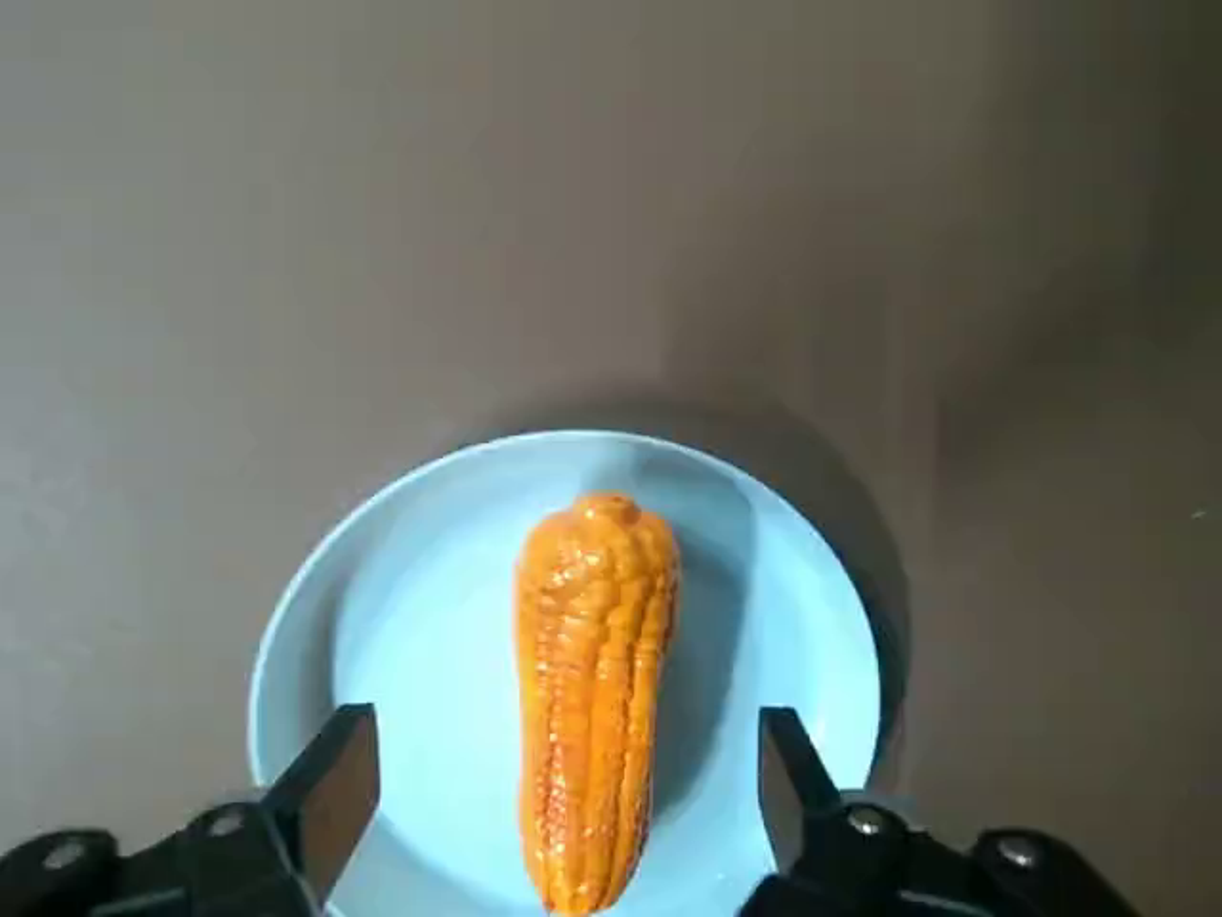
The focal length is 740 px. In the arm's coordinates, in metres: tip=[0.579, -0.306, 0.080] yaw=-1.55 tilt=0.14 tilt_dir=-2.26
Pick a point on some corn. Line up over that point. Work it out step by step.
Corn: at (598, 648)
Spot straight below the gripper: (565, 646)
Offset right in the image: about 0.008 m
Offset up in the image: about 0.000 m
Image right, in the arm's axes = (cos(yaw), sin(yaw)) = (cos(-1.55), sin(-1.55)) = (0.021, -1.000)
Image up, in the arm's axes = (-sin(yaw), cos(yaw)) = (1.000, 0.021)
Move = offset right * image right + offset up * image up = 0.008 * (0.021, -1.000) + 0.000 * (1.000, 0.021) = (0.000, -0.008) m
Goal = tip + move = (0.579, -0.306) + (0.000, -0.008) = (0.579, -0.314) m
Length of the move = sqrt(0.000^2 + (-0.008)^2) = 0.008 m
Lined up before moving (within 0.02 m)? 0.008 < 0.02, so yes
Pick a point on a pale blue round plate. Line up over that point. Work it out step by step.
Pale blue round plate: at (785, 612)
Spot straight below the gripper: (565, 646)
Offset right in the image: about 0.069 m
Offset up in the image: about -0.007 m, after correcting for the viewing angle (in raw pixels, the point is above the landing spot)
Image right, in the arm's axes = (cos(yaw), sin(yaw)) = (cos(-1.55), sin(-1.55)) = (0.021, -1.000)
Image up, in the arm's axes = (-sin(yaw), cos(yaw)) = (1.000, 0.021)
Move = offset right * image right + offset up * image up = 0.069 * (0.021, -1.000) + (-0.007) * (1.000, 0.021) = (-0.006, -0.069) m
Goal = tip + move = (0.579, -0.306) + (-0.006, -0.069) = (0.573, -0.375) m
Length of the move = sqrt((-0.006)^2 + (-0.069)^2) = 0.069 m
Lined up before moving (within 0.02 m)? 0.069 >= 0.02, so no
